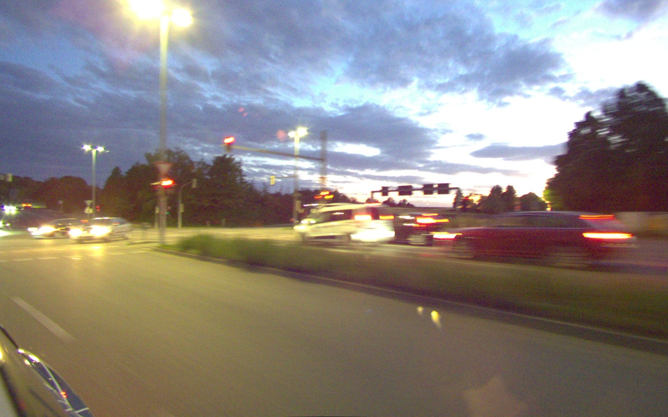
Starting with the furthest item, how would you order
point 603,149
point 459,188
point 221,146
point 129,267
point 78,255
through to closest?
point 459,188 → point 603,149 → point 221,146 → point 78,255 → point 129,267

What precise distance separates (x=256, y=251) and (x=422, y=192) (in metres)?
68.9

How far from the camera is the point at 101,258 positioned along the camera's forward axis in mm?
12409

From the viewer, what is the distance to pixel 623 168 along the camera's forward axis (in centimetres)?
2725

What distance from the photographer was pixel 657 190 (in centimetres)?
2787

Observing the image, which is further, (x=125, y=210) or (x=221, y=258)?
(x=125, y=210)

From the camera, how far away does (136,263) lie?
10912mm

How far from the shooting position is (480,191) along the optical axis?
94.0 feet

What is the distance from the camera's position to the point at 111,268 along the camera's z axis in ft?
32.0

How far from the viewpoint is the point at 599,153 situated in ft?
97.8

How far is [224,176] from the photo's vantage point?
61.2m

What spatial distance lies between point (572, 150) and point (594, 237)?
3330 centimetres

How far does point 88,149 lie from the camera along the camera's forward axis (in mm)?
44610

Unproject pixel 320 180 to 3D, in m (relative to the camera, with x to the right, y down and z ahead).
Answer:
(-0.63, -2.08, 27.46)

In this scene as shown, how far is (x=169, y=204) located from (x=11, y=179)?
2219 centimetres

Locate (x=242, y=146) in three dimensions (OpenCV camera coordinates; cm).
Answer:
(-564, -388, 2261)

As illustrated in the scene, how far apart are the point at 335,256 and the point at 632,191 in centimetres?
3181

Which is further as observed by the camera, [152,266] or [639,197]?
[639,197]

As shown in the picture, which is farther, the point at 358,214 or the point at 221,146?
the point at 221,146

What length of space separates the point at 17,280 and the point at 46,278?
52cm

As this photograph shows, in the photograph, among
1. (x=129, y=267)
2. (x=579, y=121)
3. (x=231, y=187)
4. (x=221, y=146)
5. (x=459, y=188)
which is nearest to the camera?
(x=129, y=267)

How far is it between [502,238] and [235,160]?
58558 millimetres

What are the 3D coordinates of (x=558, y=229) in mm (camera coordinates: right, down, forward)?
(5827, 553, 8801)
